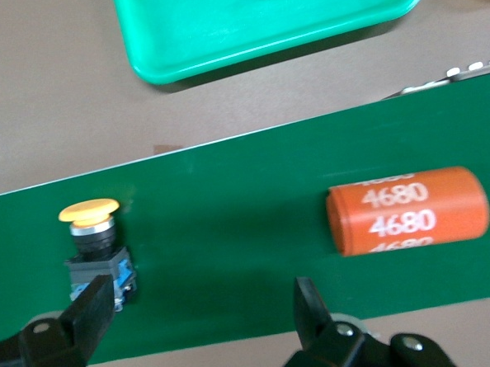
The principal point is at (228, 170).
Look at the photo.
Q: State the position of the yellow-capped button relative to the fingertips of the gripper as x, y, z values in metres, with the camera axes being x right, y down, z forward.
A: (-0.084, -0.008, 0.061)
Q: Measured from the gripper fingertips, where does the orange cylinder sit? Use metres and the camera axes x right, y down, z forward, and give x, y, z.
A: (0.116, -0.036, 0.021)
